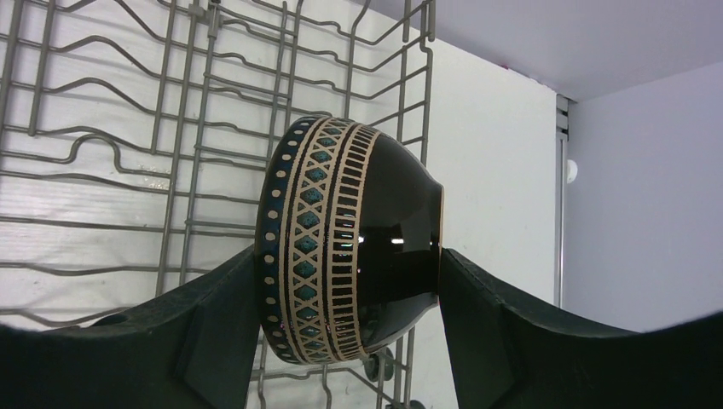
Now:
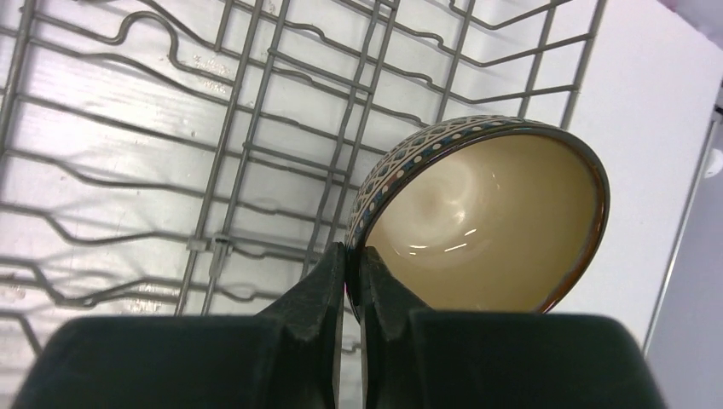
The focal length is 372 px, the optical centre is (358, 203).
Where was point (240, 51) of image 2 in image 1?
[171, 151]
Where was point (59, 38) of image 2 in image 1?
[21, 166]
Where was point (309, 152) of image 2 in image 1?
[241, 218]
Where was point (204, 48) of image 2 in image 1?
[142, 153]
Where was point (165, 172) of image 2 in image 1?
[123, 256]
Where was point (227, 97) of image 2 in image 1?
[166, 187]
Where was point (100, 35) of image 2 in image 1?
[54, 158]
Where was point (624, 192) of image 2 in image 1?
[505, 201]
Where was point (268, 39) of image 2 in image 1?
[193, 138]
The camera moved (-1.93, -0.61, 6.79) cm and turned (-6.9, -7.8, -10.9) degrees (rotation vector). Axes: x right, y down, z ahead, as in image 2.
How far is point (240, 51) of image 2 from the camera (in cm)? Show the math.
Same point in image 1: (171, 151)
Lens distortion: small
Corrected for the turn = (171, 151) rotated by (6.9, 7.8, 10.9) degrees = (243, 79)
Parallax in y = 79 - 51 = 28 px
Pixels from centre = 79 - 203 = -124 px
Depth = (focal length * move down - pixels from centre * move ahead) / parallax = (372 * (-0.61) - (-124) * 6.79) / 28 = (-226.92 - (-841.96)) / 28 = 615.04 / 28 = 22.0 cm
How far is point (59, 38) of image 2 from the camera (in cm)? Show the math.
Same point in image 1: (21, 166)
Lens distortion: small
Corrected for the turn = (21, 166) rotated by (6.9, 7.8, 10.9) degrees = (111, 72)
Parallax in x = 111 - 59 = 52 px
Pixels from centre = 111 - 358 = -247 px
Depth = (focal length * move right - pixels from centre * move ahead) / parallax = (372 * (-1.93) - (-247) * 6.79) / 52 = (-717.96 - (-1677.13)) / 52 = 959.17 / 52 = 18.4 cm
